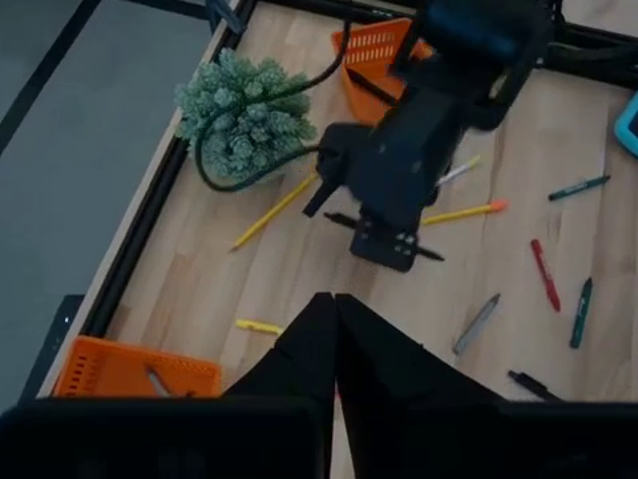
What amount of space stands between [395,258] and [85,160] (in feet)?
4.625

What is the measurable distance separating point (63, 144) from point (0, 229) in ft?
1.150

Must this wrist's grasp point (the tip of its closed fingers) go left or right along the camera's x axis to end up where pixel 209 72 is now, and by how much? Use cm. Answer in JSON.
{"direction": "left", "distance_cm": 11.8}

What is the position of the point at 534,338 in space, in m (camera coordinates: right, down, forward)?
(0.245, 0.113, 0.494)

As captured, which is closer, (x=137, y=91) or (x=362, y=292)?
(x=362, y=292)

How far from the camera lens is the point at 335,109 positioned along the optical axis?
59.1 centimetres

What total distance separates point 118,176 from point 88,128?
0.780 ft

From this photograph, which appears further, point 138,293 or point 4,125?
point 4,125

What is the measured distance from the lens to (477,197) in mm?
553

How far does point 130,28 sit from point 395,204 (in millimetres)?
1782

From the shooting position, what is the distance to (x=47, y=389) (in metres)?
0.439

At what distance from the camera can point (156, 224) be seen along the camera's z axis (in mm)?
519

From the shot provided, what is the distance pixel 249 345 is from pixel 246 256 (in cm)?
10.4

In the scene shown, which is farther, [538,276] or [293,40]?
[293,40]

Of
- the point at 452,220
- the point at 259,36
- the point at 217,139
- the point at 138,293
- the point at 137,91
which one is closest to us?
the point at 217,139

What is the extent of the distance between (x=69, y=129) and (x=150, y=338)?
1.326 m

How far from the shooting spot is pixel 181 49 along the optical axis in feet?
5.414

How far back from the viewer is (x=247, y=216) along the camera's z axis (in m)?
0.528

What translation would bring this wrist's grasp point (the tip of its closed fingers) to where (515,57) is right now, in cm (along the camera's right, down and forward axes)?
(11.9, -13.5, 16.8)

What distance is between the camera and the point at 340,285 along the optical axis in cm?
50.5

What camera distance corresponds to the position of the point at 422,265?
51.8cm

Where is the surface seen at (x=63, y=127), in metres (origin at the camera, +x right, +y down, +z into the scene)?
(-0.908, -0.398, 1.485)

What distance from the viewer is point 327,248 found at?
52.0 cm

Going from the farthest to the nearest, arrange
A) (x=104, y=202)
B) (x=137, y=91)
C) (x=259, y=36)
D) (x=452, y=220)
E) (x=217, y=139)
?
(x=137, y=91)
(x=104, y=202)
(x=259, y=36)
(x=452, y=220)
(x=217, y=139)

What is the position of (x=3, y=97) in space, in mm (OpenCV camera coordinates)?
(-1156, -518, 1519)

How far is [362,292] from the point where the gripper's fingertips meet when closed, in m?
0.398

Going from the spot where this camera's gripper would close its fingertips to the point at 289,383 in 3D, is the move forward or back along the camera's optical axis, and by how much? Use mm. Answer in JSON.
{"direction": "back", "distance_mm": 47}
